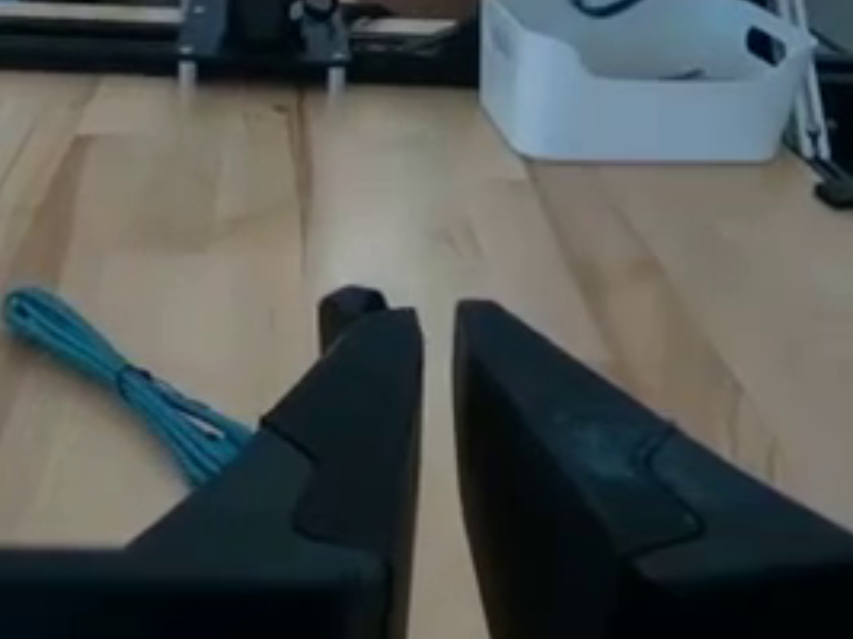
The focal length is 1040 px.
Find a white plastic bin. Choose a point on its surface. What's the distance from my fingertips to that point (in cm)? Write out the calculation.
Where the fingertips would meet: at (455, 356), depth ≈ 11.0 cm
White plastic bin: at (630, 87), depth ≈ 63.3 cm
Ahead = object depth − fingertip depth = 63.3 − 11.0 = 52.3 cm
Right of the fingertips ≈ 15.6 cm
Down from the fingertips ≈ -7.3 cm
Distance = √(ahead² + right² + down²) = √(52.3² + 15.6² + (-7.3)²) = 55.1 cm
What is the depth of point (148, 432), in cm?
38.2
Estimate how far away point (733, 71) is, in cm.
73.7
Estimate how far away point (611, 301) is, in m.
0.49
